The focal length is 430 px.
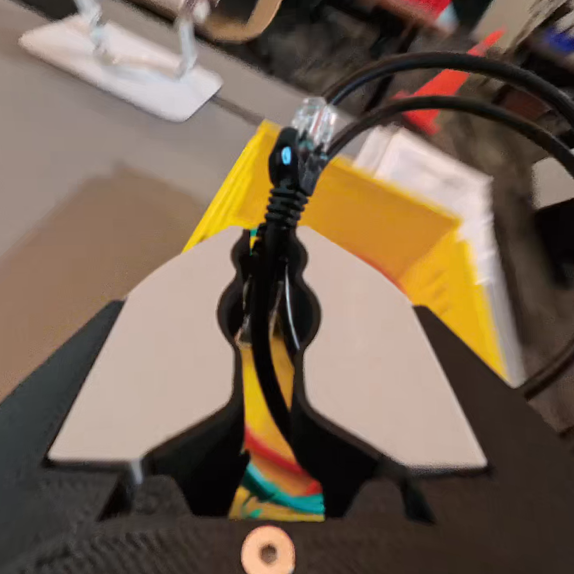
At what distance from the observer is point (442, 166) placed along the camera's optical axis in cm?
74.9

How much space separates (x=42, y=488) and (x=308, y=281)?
65 millimetres

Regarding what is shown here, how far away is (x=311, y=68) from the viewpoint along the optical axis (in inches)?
116.04

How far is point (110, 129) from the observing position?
459 millimetres

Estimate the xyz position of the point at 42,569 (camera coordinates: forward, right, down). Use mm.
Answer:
(50, -27, 31)

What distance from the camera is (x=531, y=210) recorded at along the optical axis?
2.769m

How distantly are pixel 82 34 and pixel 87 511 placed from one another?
0.681 meters

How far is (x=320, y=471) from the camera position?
0.078m

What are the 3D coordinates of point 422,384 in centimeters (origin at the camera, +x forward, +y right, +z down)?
(8.0, 2.4, 1.7)

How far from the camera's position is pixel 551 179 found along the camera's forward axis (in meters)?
2.452

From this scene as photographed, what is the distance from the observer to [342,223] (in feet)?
1.427

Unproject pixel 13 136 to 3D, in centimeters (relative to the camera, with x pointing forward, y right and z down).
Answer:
(39.4, -26.1, -14.6)

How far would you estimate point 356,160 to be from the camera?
0.646 m

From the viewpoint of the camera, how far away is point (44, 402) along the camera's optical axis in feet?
0.239
